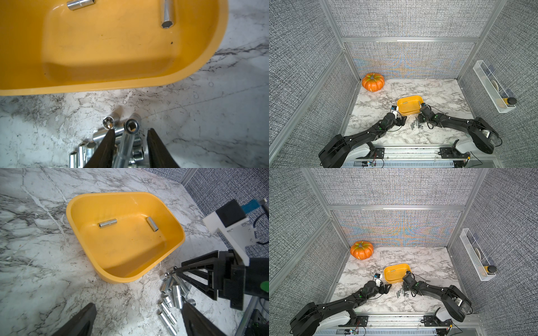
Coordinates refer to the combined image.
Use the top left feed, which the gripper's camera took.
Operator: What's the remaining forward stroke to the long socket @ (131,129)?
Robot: 0.011 m
